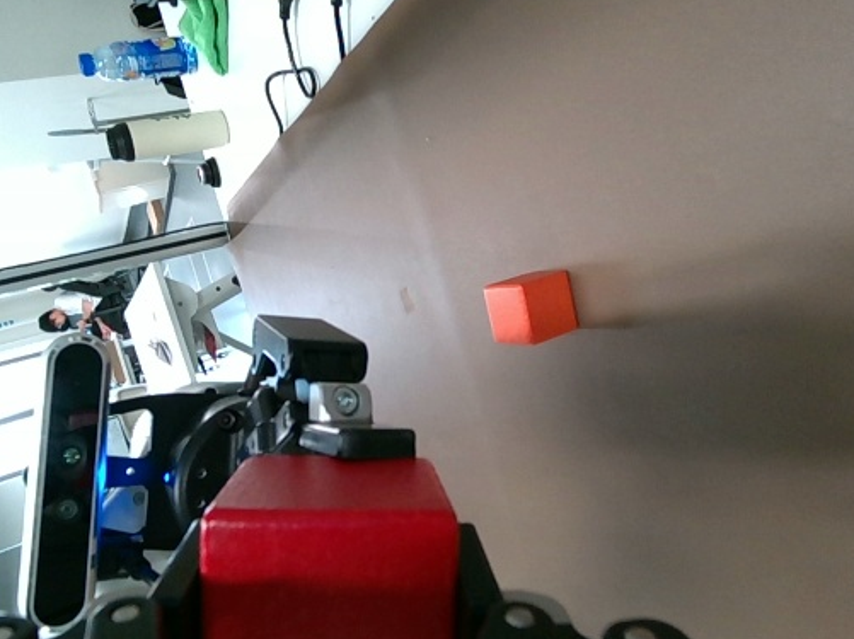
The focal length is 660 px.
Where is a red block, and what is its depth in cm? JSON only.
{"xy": [329, 558], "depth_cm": 13.3}
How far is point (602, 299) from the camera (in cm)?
50.5
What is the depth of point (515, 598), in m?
0.12
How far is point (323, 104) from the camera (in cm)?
84.8
